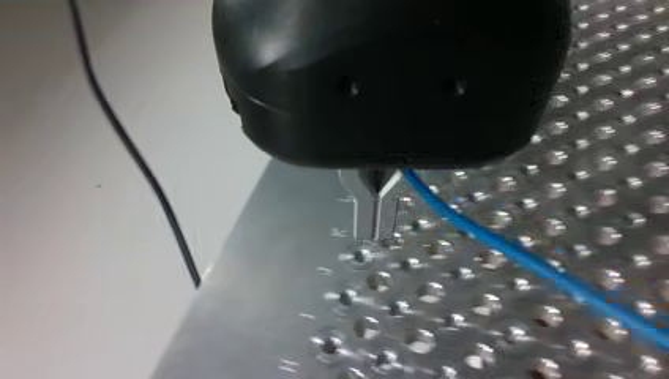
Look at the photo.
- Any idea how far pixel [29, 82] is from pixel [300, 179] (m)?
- Estimated: 0.245 meters.
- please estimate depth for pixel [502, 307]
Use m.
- 0.175 meters from the camera.
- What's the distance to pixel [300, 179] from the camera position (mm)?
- The camera is 232 millimeters from pixel [300, 179].
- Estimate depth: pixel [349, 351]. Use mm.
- I'd say 173 millimeters.
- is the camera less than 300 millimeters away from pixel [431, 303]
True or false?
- true
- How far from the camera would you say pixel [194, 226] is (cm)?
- 22.8 centimeters from the camera.
